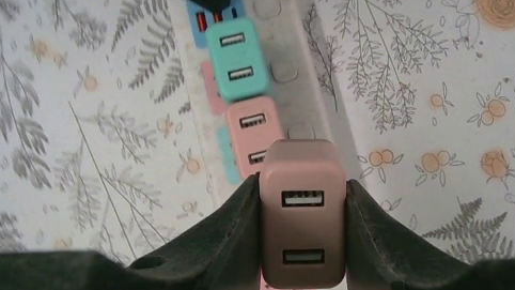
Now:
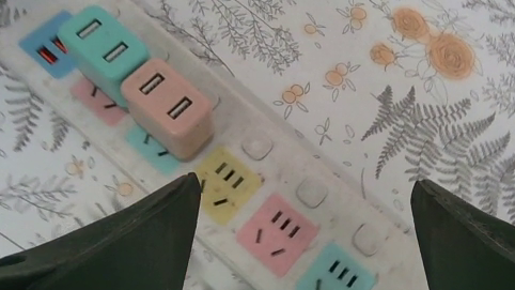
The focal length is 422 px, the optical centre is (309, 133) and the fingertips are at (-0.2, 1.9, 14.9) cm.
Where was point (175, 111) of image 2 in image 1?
[256, 156]
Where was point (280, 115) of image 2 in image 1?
[358, 171]
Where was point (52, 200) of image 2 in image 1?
[136, 144]
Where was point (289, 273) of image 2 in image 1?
out of view
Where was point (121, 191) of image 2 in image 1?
[189, 165]
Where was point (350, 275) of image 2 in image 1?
out of view
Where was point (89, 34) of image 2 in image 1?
[229, 44]
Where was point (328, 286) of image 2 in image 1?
out of view
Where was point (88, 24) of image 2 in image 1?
[234, 34]
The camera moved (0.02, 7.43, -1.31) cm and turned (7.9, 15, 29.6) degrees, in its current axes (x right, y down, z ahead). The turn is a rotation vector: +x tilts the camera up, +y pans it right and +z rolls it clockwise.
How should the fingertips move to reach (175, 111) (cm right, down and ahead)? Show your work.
In image 1: (256, 156)
Lens distortion: small
Corrected for the turn = (256, 156) rotated by (-7.9, -15, -29.6) degrees = (176, 271)
Shift in y = 271 - 111 = 160 px
Pixels from centre = 271 - 133 = 138 px
Depth = (focal length × move down - pixels from centre × move ahead) / shift = (422 × 7.43 - 138 × (-1.31)) / 160 = (3135.46 - (-180.78)) / 160 = 3316.24 / 160 = 20.7 cm
Right of the camera = (x - centre x) × depth / focal length = (175 - 309) × 20.7 / 422 = -6.6 cm
Down from the camera = (y - centre y) × depth / focal length = (111 - 133) × 20.7 / 422 = -1.1 cm
Offset = (right, down, depth) - fingertips = (-6.6, -1.1, 20.7) - (-0.2, 1.9, 14.9) = (-6.4, -3.0, 5.8) cm
Between the fingers? no
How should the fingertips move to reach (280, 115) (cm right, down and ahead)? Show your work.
In image 1: (358, 171)
Lens distortion: small
Corrected for the turn = (358, 171) rotated by (-7.9, -15, -29.6) degrees = (279, 227)
Shift in y = 227 - 115 = 112 px
Pixels from centre = 227 - 133 = 94 px
Depth = (focal length × move down - pixels from centre × move ahead) / shift = (422 × 7.43 - 94 × (-1.31)) / 112 = (3135.46 - (-123.14)) / 112 = 3258.6 / 112 = 29.1 cm
Right of the camera = (x - centre x) × depth / focal length = (280 - 309) × 29.1 / 422 = -2.0 cm
Down from the camera = (y - centre y) × depth / focal length = (115 - 133) × 29.1 / 422 = -1.2 cm
Offset = (right, down, depth) - fingertips = (-2.0, -1.2, 29.1) - (-0.2, 1.9, 14.9) = (-1.8, -3.1, 14.2) cm
Between the fingers? no
